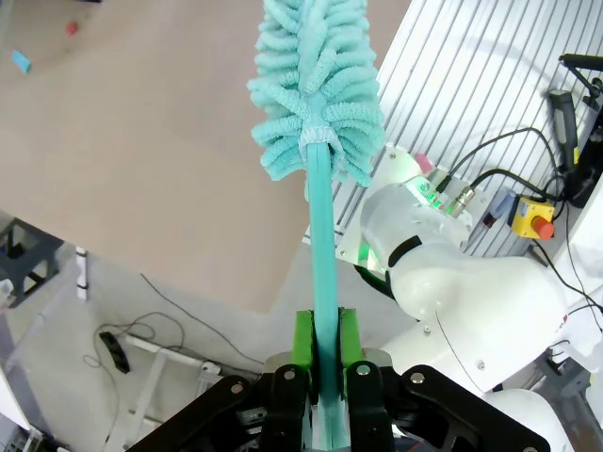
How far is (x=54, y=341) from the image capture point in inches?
73.46

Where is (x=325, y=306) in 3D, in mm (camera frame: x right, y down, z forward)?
(7, 29, 131)

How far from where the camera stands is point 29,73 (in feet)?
1.193

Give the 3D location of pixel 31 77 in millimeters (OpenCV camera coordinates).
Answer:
(-429, -241, 367)

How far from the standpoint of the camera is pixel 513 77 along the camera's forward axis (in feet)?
1.660

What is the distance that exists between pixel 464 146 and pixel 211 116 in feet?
1.438

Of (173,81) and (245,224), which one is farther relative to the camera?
(245,224)

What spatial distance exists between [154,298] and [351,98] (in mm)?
1753

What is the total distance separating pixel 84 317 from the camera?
1731 millimetres

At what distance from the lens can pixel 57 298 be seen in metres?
1.338

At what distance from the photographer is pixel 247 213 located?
479mm

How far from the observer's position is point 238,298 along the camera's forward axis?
21.62 inches

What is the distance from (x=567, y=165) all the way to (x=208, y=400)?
0.751 m

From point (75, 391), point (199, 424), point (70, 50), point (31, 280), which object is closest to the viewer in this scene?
point (199, 424)

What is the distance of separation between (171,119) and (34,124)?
25.7cm

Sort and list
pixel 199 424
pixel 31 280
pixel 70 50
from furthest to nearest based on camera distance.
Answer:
pixel 31 280 > pixel 70 50 > pixel 199 424

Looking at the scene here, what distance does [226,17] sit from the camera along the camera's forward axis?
356 millimetres

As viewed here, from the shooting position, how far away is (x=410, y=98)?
53.5cm

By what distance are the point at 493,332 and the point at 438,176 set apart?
372 millimetres

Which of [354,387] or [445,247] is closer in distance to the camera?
[354,387]

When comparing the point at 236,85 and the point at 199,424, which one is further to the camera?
the point at 236,85

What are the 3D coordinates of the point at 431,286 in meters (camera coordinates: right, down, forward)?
(0.147, 0.064, 0.384)

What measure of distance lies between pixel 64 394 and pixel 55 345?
2.376 ft
